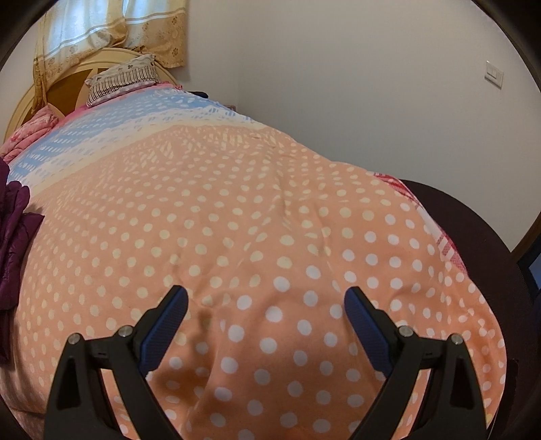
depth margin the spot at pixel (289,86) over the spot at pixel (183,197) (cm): 92.1
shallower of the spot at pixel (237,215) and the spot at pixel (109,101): spot at pixel (237,215)
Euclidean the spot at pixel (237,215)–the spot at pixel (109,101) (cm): 144.3
